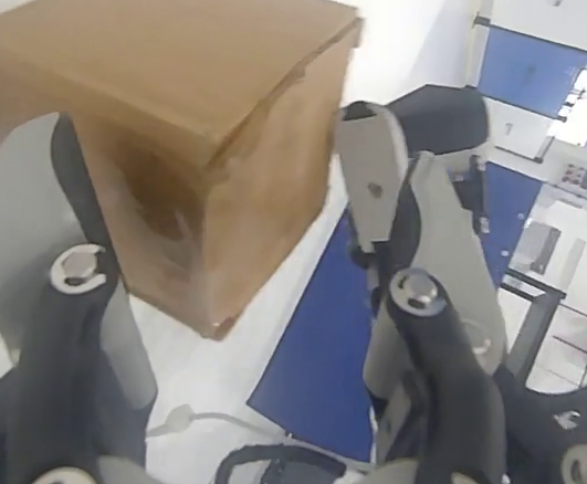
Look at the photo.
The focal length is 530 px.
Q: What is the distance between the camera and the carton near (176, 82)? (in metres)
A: It's about 0.119 m away.
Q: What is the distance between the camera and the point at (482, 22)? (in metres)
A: It's about 4.531 m away.
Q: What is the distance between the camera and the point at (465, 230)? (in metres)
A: It's about 0.112 m away.
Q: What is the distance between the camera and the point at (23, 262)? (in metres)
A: It's about 0.093 m away.
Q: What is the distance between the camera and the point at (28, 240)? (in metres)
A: It's about 0.093 m away.
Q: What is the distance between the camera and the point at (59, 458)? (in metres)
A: It's about 0.069 m away.
